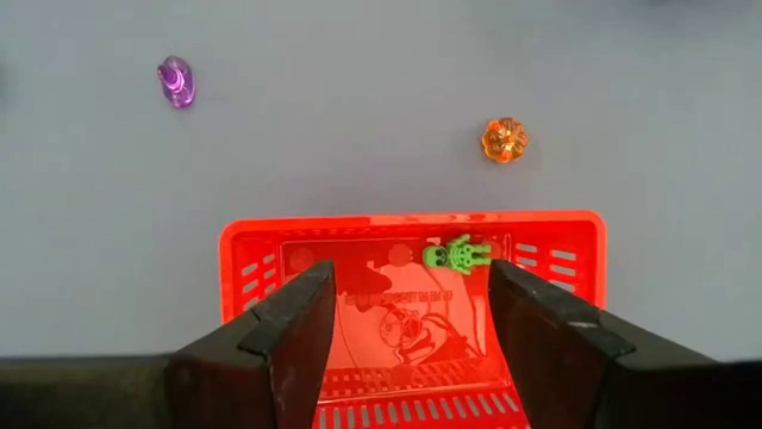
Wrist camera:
1. If the purple trinket seen at column 175, row 78 had to go to where the green skeleton seen at column 456, row 256 is, what would the move be in the camera's left/right, up/down and forward/back directions? Give it in mm. Use signs: + is left and down and forward. Return JSON.
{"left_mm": -136, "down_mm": 86, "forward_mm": 14}
2. Direction in the image for moving the red tray seen at column 417, row 371 to the purple trinket? Answer up or down. Return JSON.
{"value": "up"}
3. Which direction, right or left, would a robot push the purple trinket to get it to the red tray seen at column 417, row 371? Return JSON.
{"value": "right"}
4. Assess: does a 50 mm forward motion of the gripper take the fingertips past the red tray seen at column 417, row 371? Return JSON.
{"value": false}
